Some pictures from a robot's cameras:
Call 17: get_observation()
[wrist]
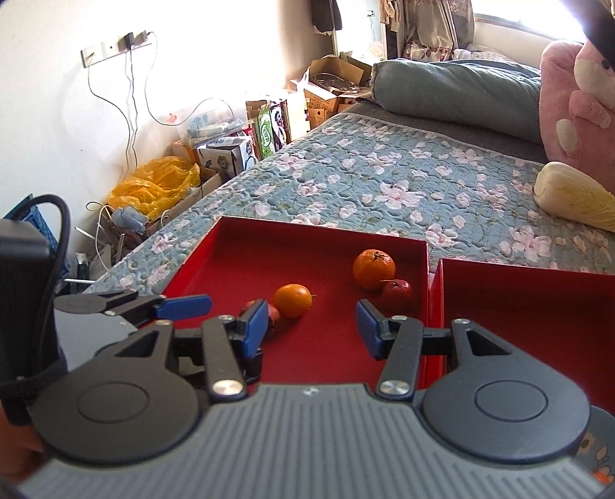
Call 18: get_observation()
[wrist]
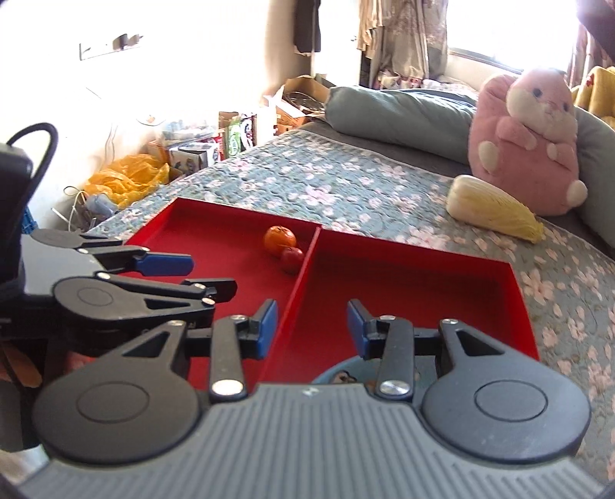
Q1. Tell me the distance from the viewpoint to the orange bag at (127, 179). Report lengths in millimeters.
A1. Roughly 1026 millimeters

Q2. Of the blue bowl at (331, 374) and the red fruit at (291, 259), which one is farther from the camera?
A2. The red fruit

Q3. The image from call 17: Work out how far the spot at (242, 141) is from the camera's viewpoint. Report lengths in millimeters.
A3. Roughly 1088 millimeters

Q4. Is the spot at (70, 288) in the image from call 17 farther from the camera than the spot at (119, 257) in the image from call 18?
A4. Yes

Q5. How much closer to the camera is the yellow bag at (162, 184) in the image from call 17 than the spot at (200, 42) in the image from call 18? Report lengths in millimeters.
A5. 186 millimeters

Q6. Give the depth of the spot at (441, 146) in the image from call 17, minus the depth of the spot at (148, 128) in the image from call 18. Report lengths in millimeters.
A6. -698 millimeters

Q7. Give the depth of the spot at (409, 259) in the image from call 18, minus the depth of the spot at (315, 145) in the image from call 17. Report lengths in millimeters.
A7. -233 millimeters

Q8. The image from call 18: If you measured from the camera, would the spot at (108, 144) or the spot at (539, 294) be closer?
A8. The spot at (539, 294)

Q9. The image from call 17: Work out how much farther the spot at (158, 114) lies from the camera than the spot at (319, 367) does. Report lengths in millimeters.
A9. Roughly 872 millimeters

